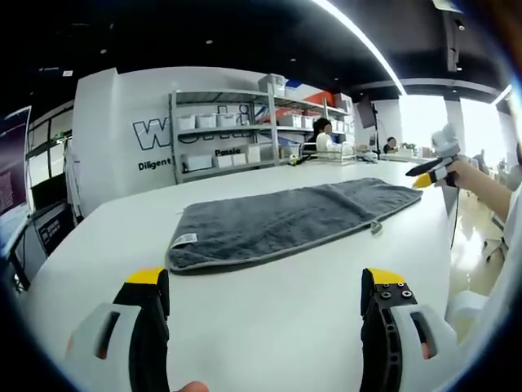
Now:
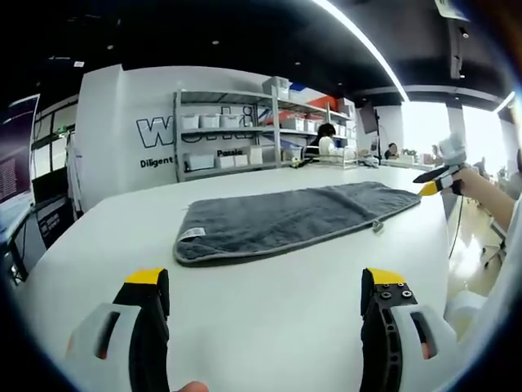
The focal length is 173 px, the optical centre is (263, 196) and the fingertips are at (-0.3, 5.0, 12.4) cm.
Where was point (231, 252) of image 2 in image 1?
[222, 260]
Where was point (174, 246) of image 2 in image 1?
[166, 253]
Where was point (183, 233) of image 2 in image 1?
[175, 240]
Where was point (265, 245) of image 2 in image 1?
[257, 251]
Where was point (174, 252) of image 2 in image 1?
[166, 260]
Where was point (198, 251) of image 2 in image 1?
[189, 258]
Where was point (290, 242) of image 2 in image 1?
[283, 248]
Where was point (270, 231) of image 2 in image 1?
[263, 236]
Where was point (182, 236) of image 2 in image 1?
[174, 243]
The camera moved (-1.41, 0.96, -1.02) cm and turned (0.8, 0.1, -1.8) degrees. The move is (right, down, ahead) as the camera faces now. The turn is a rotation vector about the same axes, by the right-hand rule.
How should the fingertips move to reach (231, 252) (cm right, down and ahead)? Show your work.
In image 1: (222, 260)
Lens distortion: small
With the camera's turn undone = (222, 260) rotated by (-0.8, -0.1, 1.8) degrees = (219, 261)
Shift in x = 219 - 231 = -12 px
Pixels from centre = 219 - 263 = -44 px
Depth = (focal length * move right - pixels from centre * move ahead) / shift = (173 * (-1.41) - (-44) * (-1.02)) / (-12) = (-243.93 - 44.88) / (-12) = -288.81 / (-12) = 24.1 cm
Right of the camera ~ -4.7 cm
Down from the camera ~ 8.3 cm
Offset = (right, down, depth) - fingertips = (-4.7, 8.3, 24.1) - (-0.3, 5.0, 12.4) = (-4.4, 3.3, 11.7) cm
Between the fingers? no
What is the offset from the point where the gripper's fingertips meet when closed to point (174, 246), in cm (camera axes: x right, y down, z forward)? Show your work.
In image 1: (166, 253)
Lens distortion: too large to triangulate
Estimated depth ~ 24.9 cm
Right of the camera ~ -14.7 cm
Down from the camera ~ 8.2 cm
Offset = (right, down, depth) - fingertips = (-14.7, 8.2, 24.9) - (-0.3, 5.0, 12.4) = (-14.4, 3.2, 12.5) cm
Between the fingers? no
